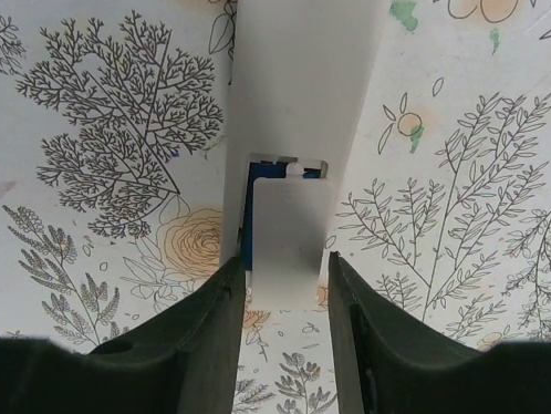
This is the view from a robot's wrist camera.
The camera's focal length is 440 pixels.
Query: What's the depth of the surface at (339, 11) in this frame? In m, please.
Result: approximately 0.099 m
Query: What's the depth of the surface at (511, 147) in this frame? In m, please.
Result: approximately 0.148 m
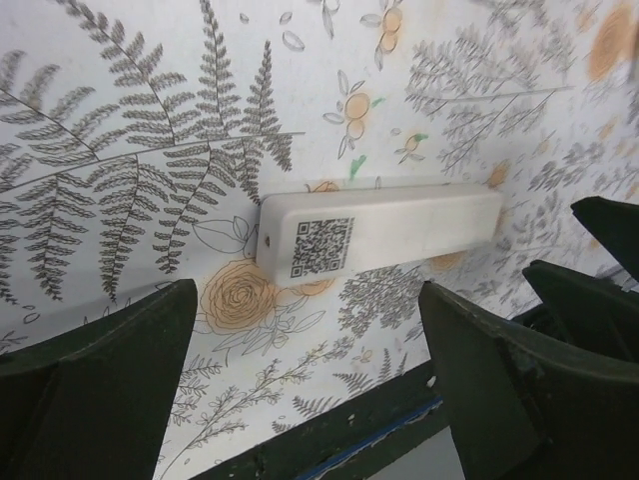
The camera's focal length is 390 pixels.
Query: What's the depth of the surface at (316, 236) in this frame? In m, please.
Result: approximately 0.161 m
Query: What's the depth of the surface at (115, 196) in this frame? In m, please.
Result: approximately 0.132 m
